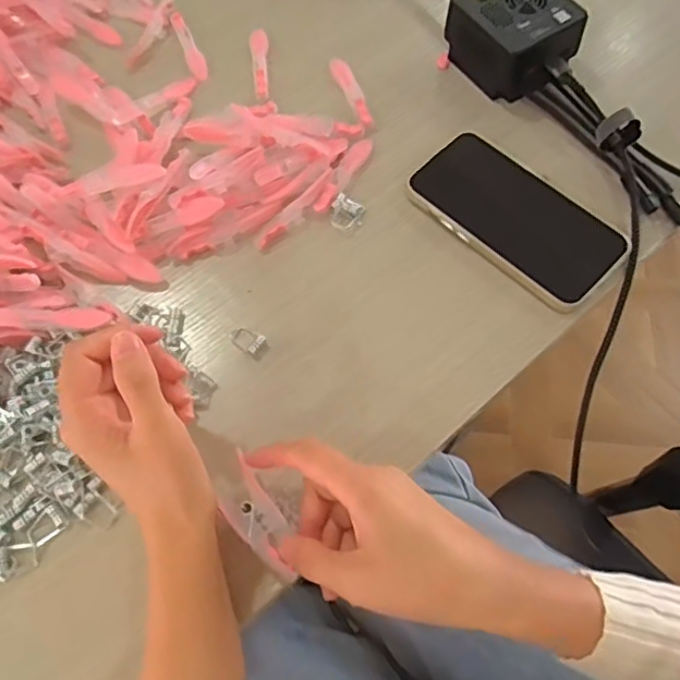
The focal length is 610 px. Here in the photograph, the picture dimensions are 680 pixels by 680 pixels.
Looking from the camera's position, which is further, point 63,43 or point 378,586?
point 63,43

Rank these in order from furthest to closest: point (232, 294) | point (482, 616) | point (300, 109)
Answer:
point (300, 109)
point (232, 294)
point (482, 616)

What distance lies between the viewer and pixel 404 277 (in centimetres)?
41.1

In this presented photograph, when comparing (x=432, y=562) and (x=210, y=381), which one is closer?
(x=432, y=562)

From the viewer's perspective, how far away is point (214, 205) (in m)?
0.41

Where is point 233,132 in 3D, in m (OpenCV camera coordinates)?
(-0.077, -0.151, 0.446)

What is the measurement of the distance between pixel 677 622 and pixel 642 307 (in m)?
1.01

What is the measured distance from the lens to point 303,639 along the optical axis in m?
0.37

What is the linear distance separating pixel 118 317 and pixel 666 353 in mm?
1088

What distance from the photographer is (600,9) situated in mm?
554

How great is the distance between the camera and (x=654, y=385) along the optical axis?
116.5 centimetres

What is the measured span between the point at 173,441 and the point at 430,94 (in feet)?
1.12

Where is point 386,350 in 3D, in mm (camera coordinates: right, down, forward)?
(30, 7, 392)

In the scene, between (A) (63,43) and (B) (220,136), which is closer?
(B) (220,136)

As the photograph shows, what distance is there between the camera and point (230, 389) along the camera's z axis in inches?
15.09

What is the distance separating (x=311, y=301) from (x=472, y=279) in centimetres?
10.9

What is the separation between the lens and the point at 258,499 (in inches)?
13.04

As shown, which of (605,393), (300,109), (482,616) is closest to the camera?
(482,616)

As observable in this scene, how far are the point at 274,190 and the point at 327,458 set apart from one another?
0.698ft

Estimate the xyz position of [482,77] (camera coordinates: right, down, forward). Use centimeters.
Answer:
(10.8, -19.9, 46.4)

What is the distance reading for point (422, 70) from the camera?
1.604 ft

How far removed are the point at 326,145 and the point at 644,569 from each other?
51.3cm

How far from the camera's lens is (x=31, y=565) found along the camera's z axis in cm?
34.4
